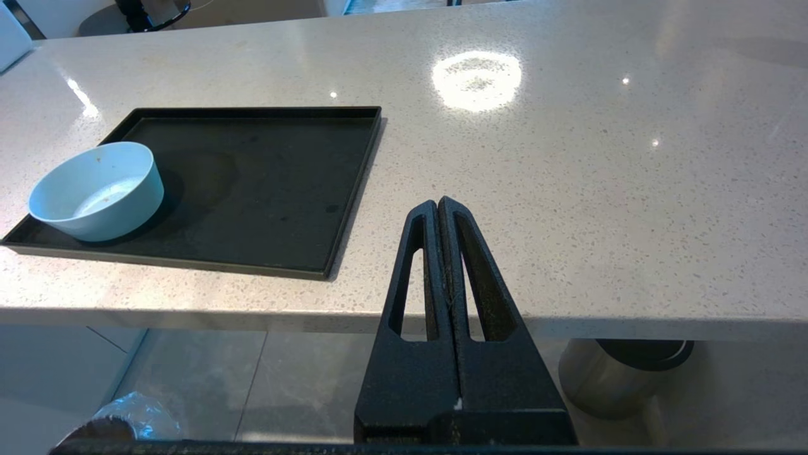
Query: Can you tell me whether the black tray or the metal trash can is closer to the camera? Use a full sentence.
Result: Between the metal trash can and the black tray, the nearer to the camera turns out to be the black tray.
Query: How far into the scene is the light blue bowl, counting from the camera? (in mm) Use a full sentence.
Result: The z-distance from the camera to the light blue bowl is 455 millimeters.
